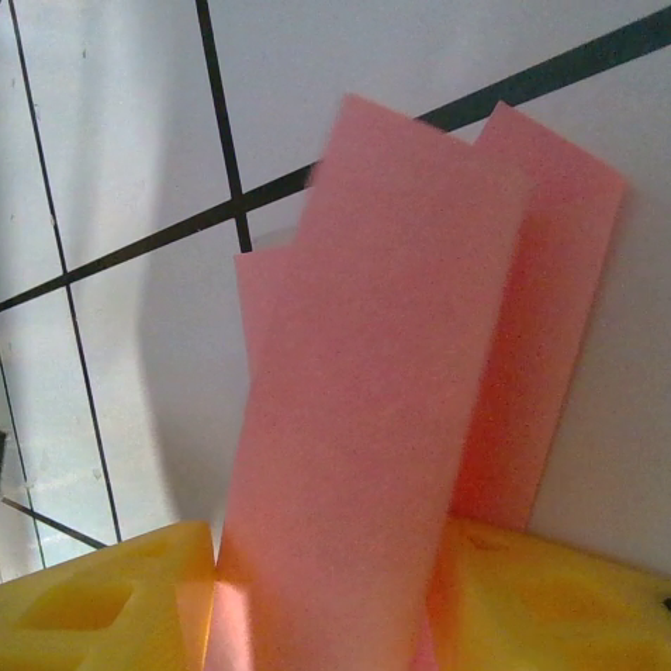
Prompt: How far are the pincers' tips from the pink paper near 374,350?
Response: Around 0.04 metres to the pink paper near 374,350.

